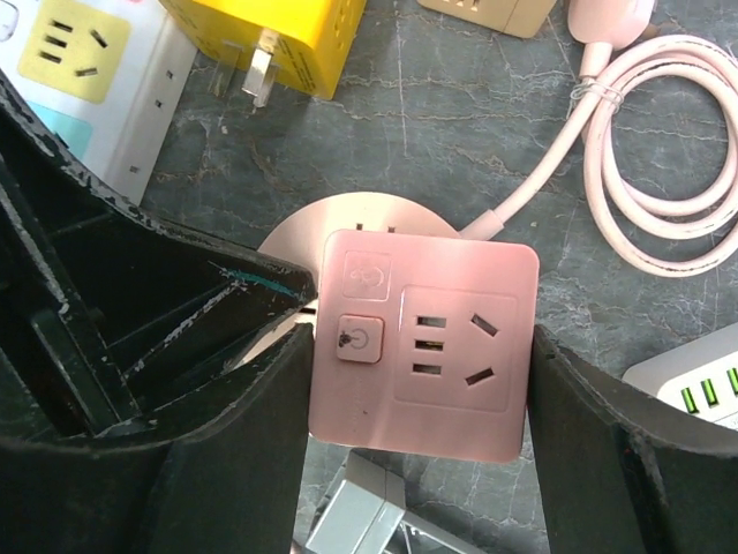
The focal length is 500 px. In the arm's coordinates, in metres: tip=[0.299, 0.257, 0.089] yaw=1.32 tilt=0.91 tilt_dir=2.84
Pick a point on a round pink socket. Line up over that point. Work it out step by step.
Round pink socket: at (367, 212)
Going straight down, the gripper lands at: (420, 334)
Gap right in the image ≈ -0.019 m
Gap up in the image ≈ 0.043 m
Image right, in the arm's axes = (cos(yaw), sin(yaw)) = (cos(1.32), sin(1.32)) = (0.248, 0.969)
Image up, in the arm's axes = (-sin(yaw), cos(yaw)) = (-0.969, 0.248)
Move = gap right × image right + gap up × image up = -0.019 × (0.248, 0.969) + 0.043 × (-0.969, 0.248) = (-0.046, -0.008) m
Target = tip + move = (0.299, 0.257) + (-0.046, -0.008) = (0.253, 0.249) m
Distance to move = √((-0.046)² + (-0.008)²) = 0.047 m
Already lined up (within 0.02 m)? 0.047 ≥ 0.02, so no
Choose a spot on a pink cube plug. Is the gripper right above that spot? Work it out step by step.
Pink cube plug: at (423, 359)
Going straight down, the gripper lands at: (420, 334)
Gap right in the image ≈ -0.001 m
Gap up in the image ≈ -0.005 m
Image right, in the arm's axes = (cos(yaw), sin(yaw)) = (cos(1.32), sin(1.32)) = (0.248, 0.969)
Image up, in the arm's axes = (-sin(yaw), cos(yaw)) = (-0.969, 0.248)
Move = gap right × image right + gap up × image up = -0.001 × (0.248, 0.969) + (-0.005) × (-0.969, 0.248) = (0.005, -0.002) m
Target = tip + move = (0.299, 0.257) + (0.005, -0.002) = (0.304, 0.255) m
Distance to move = √(0.005² + (-0.002)²) = 0.005 m
Lined up (within 0.02 m)? 0.005 < 0.02, so yes
